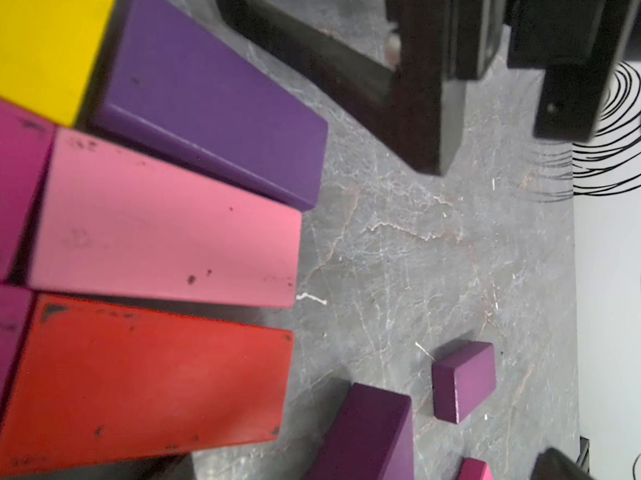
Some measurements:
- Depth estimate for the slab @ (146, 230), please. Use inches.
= 3.1
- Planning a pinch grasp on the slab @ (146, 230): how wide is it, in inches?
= 1.1
